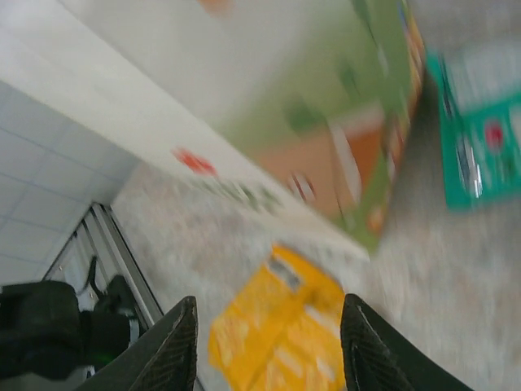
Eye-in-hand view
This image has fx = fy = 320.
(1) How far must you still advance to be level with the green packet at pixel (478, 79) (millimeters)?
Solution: 184 millimeters
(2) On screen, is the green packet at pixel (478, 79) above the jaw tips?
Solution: yes
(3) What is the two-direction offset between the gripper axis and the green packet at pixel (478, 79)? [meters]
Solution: 0.157 meters right and 0.048 meters up
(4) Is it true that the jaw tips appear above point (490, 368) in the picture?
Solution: yes
